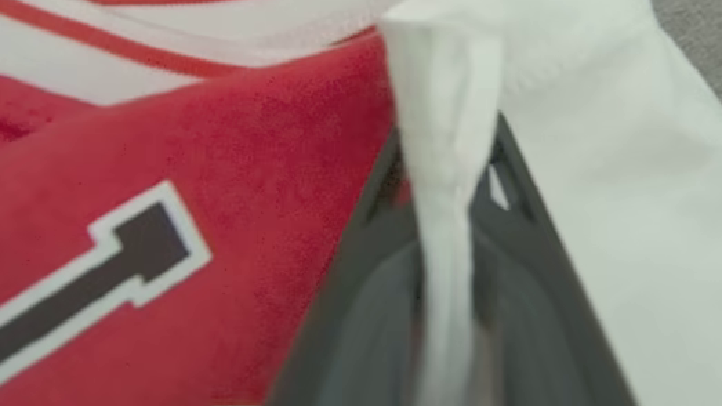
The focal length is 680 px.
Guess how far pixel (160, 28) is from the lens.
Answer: Somewhere near 13.5 centimetres.
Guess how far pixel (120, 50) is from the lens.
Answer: Maybe 12.8 centimetres.
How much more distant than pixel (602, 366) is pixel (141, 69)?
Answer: About 6.3 centimetres.
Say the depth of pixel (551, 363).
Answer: Approximately 6.7 centimetres.
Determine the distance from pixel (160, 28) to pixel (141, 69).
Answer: About 1.2 centimetres apart.
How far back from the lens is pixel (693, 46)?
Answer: 16.2 centimetres.
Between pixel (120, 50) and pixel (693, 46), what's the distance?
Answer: They're about 13.5 centimetres apart.
